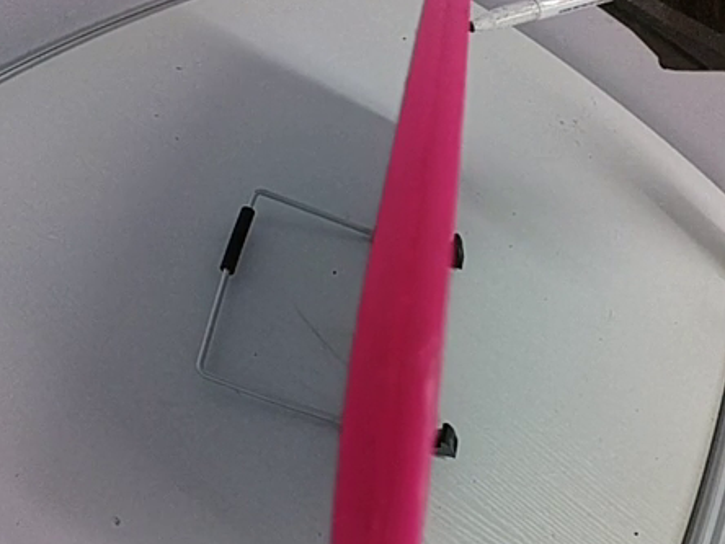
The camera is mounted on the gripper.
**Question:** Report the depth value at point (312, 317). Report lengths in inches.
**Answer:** About 15.1 in

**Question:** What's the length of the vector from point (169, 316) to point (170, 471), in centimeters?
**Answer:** About 10.4 cm

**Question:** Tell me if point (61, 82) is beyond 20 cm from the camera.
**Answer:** Yes

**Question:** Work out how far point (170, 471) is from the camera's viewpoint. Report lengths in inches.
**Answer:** About 11.7 in

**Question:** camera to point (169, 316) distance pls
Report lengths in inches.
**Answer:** About 13.9 in

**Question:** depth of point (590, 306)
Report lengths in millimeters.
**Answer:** About 464 mm

